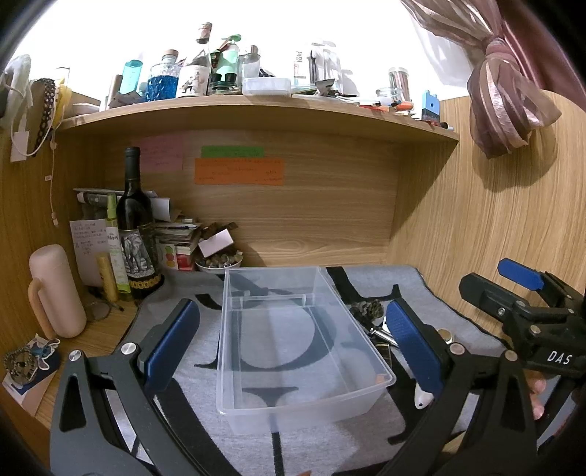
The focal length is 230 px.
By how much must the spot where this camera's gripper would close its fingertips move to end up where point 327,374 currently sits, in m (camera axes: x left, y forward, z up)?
(-0.046, 0.121, -0.143)

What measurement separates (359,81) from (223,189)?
0.463m

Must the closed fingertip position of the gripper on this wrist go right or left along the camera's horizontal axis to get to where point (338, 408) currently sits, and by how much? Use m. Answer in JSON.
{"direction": "right", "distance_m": 0.044}

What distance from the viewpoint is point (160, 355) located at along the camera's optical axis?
0.064 metres

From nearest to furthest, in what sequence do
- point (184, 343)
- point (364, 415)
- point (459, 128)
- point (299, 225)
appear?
point (184, 343) < point (364, 415) < point (459, 128) < point (299, 225)

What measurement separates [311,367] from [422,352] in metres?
0.234

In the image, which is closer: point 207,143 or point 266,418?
point 266,418

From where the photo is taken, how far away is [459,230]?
0.358m

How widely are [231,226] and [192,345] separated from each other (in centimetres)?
29.0

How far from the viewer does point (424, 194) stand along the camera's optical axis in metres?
0.462

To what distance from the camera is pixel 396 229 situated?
22.96 inches

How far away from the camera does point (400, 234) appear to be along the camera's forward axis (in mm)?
566

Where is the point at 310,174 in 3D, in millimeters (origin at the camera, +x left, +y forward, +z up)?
(-42, 522, 152)

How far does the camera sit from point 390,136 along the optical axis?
0.433m

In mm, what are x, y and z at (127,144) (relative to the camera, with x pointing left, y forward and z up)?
(405, 407, 227)

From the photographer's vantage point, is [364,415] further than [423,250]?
No

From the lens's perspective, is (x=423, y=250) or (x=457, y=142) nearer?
(x=457, y=142)

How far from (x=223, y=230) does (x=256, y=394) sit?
338mm

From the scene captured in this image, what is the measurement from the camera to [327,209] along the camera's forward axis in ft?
1.830

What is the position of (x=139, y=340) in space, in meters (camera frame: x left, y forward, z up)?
(0.234, 0.259, -0.157)

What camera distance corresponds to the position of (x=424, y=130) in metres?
0.318

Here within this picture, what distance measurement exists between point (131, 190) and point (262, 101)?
0.826ft

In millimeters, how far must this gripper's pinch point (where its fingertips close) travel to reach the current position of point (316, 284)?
269

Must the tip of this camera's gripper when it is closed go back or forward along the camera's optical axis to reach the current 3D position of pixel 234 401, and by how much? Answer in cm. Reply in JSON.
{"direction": "forward", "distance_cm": 7.1}

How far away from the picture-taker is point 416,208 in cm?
49.4

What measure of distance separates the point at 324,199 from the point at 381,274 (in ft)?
0.756

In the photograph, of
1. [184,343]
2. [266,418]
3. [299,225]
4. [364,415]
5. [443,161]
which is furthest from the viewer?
[299,225]
